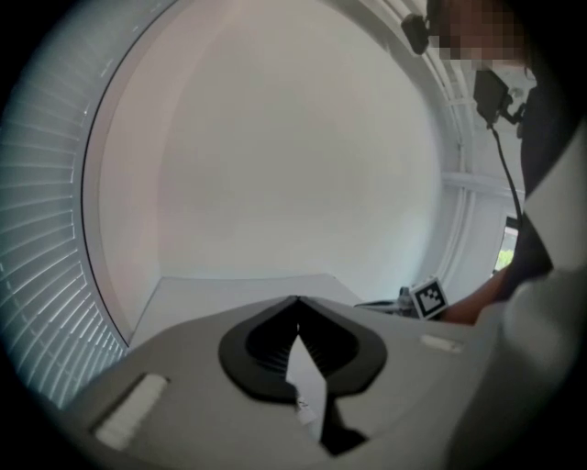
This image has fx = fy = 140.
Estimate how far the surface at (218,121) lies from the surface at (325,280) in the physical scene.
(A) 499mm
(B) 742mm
(B) 742mm
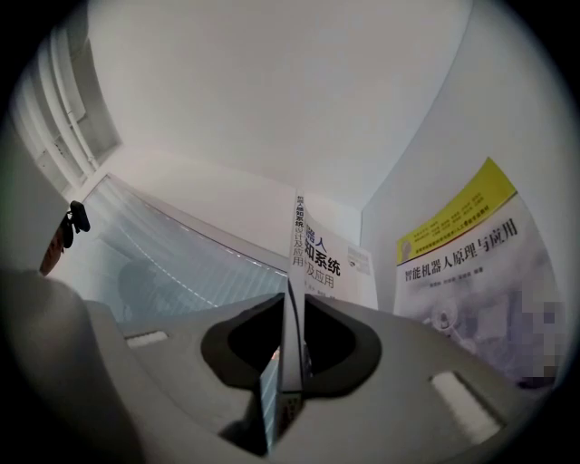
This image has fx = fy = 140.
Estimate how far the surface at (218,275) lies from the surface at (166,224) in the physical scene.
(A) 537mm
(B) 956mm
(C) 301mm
(C) 301mm
